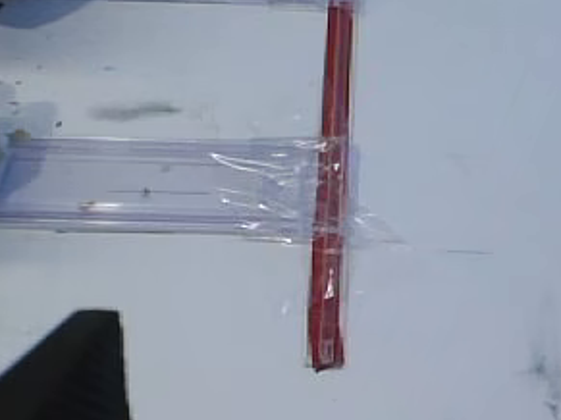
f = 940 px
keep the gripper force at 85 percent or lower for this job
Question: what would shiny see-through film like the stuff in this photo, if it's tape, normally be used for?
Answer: sticking or holding things together

Question: Give an estimate of the distance between the surface at x=230, y=47 and the red strip at x=338, y=58.
Answer: Estimated: 4.3 centimetres.

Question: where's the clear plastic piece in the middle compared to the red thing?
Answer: it runs up to the red strip from its left side.

Question: From where the camera stands, is the surface at x=8, y=332 or the red strip at x=338, y=58 closer?
Answer: the surface at x=8, y=332

Question: Does the surface at x=326, y=14 lie beyond 60 centimetres of the camera? Answer yes or no.
Answer: No

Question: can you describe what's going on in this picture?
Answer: a long red strip lies on a pale, slightly marked surface, with a clear plastic piece reaching it from the left. shiny, wrinkled clear film covers the spot where they meet. a dark shape pokes in at the bottom left corner.

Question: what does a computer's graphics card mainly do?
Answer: renders images for the display

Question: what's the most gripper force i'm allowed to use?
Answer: 85 percent

